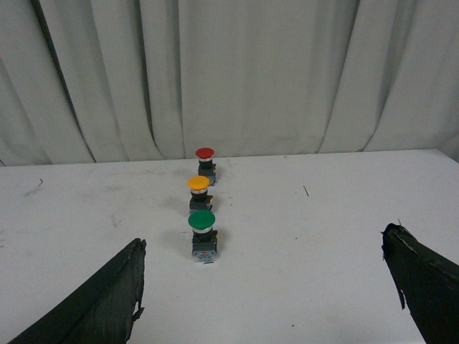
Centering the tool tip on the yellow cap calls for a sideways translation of 63 millimetres to the left.
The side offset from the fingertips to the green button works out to 48 millimetres to the left.
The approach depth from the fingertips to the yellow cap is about 336 millimetres.
